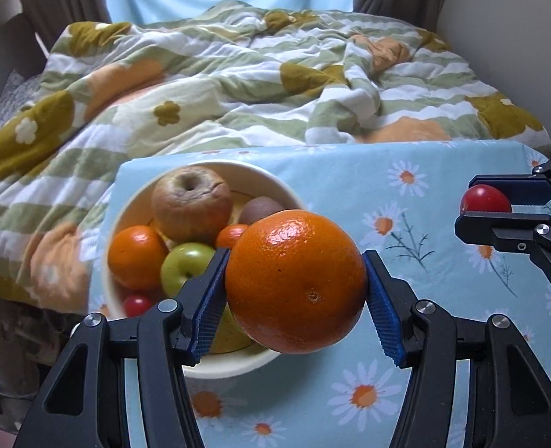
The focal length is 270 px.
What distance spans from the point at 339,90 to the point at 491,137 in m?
0.416

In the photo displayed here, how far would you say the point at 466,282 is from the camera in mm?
227

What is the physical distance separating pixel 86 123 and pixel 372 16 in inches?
48.95

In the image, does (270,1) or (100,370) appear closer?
(100,370)

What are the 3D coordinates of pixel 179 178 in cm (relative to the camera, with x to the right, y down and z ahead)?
(-8.2, -3.7, 21.8)

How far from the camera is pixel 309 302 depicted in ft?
0.285

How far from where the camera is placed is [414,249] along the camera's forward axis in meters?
0.249

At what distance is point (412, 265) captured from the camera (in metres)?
0.242

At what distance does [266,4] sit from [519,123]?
1261mm

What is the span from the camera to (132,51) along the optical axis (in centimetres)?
57.3

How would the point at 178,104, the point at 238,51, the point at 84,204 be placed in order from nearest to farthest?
the point at 84,204 < the point at 178,104 < the point at 238,51

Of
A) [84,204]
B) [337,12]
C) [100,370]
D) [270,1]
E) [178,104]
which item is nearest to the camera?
[100,370]

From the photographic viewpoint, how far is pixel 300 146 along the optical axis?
325mm

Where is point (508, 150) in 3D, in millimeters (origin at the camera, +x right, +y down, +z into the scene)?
(381, -104, 307)

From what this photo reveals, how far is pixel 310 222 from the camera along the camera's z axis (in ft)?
0.327

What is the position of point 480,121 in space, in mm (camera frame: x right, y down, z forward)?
(526, -247, 508)

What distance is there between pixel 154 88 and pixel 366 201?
614mm

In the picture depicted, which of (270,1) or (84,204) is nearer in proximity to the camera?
(84,204)

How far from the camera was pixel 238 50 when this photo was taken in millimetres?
678

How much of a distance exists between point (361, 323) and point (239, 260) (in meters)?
0.170

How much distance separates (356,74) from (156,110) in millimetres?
498

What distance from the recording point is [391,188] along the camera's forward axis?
0.283m

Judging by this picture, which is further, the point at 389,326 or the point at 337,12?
the point at 337,12
